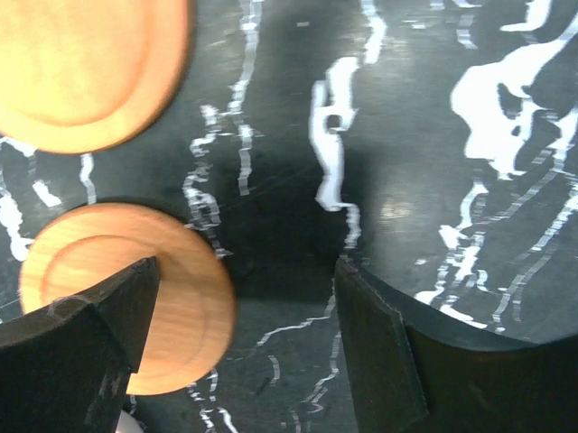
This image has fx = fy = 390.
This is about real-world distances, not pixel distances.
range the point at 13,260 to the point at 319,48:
148 millimetres
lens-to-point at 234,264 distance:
155 millimetres
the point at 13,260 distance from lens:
157 millimetres
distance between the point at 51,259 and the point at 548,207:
188 millimetres
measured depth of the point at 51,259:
150 millimetres
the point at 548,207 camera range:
144 millimetres
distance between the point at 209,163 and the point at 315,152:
38 millimetres
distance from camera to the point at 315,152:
138 millimetres
